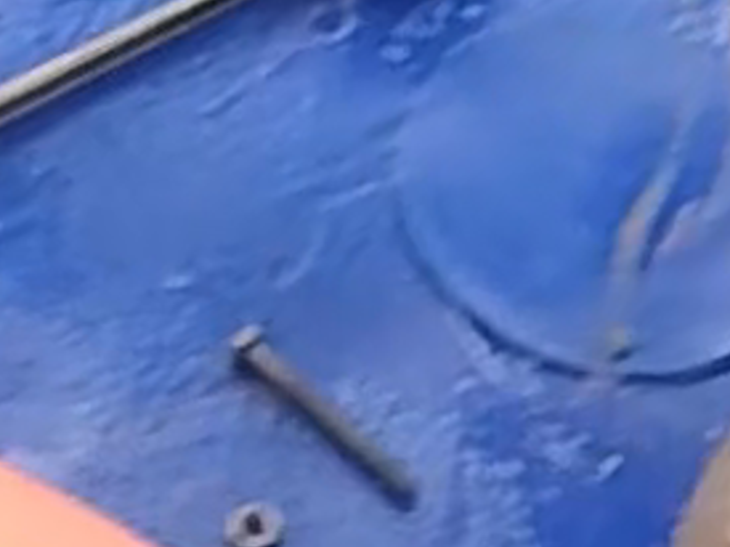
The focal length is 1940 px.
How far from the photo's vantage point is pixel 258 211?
74.2cm

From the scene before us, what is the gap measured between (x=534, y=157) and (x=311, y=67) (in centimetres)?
9.5

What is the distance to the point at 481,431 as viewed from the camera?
0.71 metres

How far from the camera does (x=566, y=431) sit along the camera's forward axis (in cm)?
71.2

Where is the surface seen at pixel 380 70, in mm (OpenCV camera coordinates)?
(6, -82, 782)

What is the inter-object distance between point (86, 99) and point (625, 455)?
24.3 cm

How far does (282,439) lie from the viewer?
69.9 cm

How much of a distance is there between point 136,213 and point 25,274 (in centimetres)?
4.9

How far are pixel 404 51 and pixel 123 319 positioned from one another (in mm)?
168

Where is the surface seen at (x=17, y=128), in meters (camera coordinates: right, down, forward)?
(-0.134, -0.056, 0.742)

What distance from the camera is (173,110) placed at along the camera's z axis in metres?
0.75

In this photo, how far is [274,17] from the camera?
77.8cm

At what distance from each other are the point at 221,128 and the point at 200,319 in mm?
83

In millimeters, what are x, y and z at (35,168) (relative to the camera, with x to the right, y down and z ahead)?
(-126, -40, 739)

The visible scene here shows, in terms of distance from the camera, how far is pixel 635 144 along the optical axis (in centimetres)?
77.8

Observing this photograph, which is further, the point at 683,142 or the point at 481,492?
the point at 683,142

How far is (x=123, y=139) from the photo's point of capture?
0.74 metres

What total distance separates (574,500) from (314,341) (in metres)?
0.11

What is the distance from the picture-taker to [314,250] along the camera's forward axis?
2.431 feet
